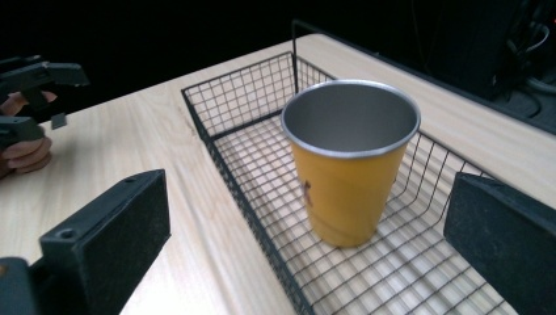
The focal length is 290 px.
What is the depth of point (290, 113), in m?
0.199
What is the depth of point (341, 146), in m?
0.246
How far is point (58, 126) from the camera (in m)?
0.444
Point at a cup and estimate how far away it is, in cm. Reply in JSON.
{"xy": [350, 158], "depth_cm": 15.1}
